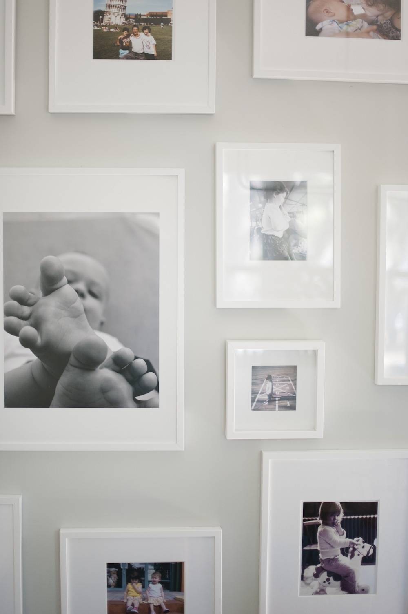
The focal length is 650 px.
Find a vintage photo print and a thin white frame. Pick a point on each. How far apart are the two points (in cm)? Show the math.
Vintage photo print: at (80, 310), depth ≈ 165.6 cm
Thin white frame: at (336, 228), depth ≈ 168.7 cm
Gap in the image plane ≈ 69.4 cm
Depth gap = 168.7 - 165.6 = 3.1 cm
Total distance = √(gap in the image plane² + depth gap²) = √(69.4² + 3.1²) = 69.5 cm
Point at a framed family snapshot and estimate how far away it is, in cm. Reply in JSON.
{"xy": [278, 225], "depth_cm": 167.3}
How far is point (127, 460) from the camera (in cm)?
168.5
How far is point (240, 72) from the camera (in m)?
1.67
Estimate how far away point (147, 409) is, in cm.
166.9
